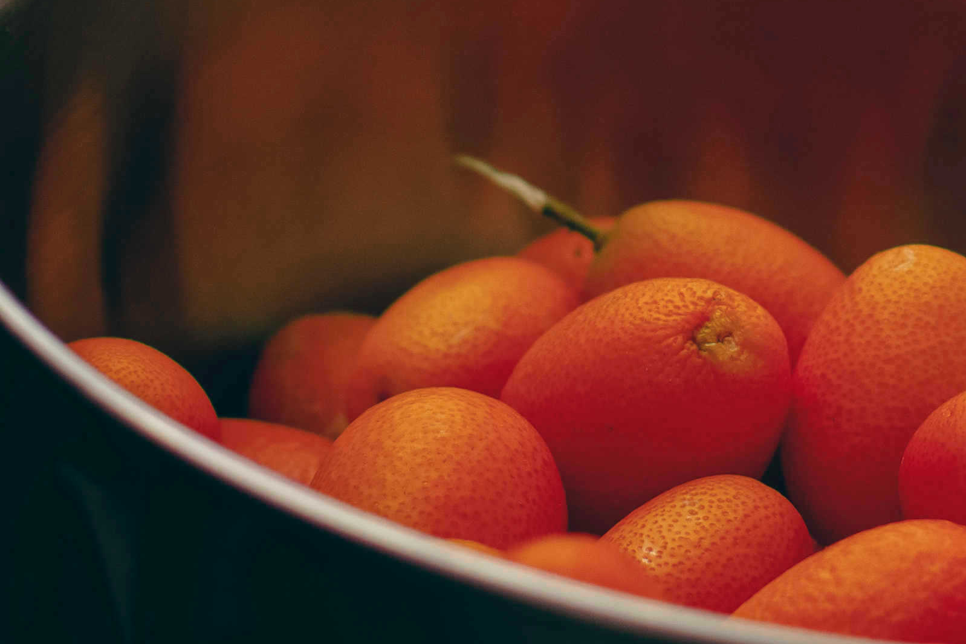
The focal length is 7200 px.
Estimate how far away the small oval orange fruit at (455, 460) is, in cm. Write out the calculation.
Endpoints: (332, 444), (568, 523)
True size ≈ 2.6 cm
Size in pixels = √((568 - 332)² + (523 - 444)²) = 249 px
Depth = focal length · true size / size in pixels = 7200 · 2.6 / 249 = 75.2 cm
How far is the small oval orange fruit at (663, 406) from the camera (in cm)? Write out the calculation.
Endpoints: (532, 426), (783, 332)
True size ≈ 2.8 cm
Size in pixels = √((783 - 532)² + (426 - 332)²) = 268 px
Depth = focal length · true size / size in pixels = 7200 · 2.8 / 268 = 75.2 cm
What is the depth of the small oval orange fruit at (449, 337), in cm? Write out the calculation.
Endpoints: (363, 341), (572, 310)
True size ≈ 2.3 cm
Size in pixels = √((572 - 363)² + (341 - 310)²) = 211 px
Depth = focal length · true size / size in pixels = 7200 · 2.3 / 211 = 78.5 cm
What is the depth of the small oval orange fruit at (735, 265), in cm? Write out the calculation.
Endpoints: (606, 230), (834, 297)
True size ≈ 2.6 cm
Size in pixels = √((834 - 606)² + (297 - 230)²) = 238 px
Depth = focal length · true size / size in pixels = 7200 · 2.6 / 238 = 78.7 cm
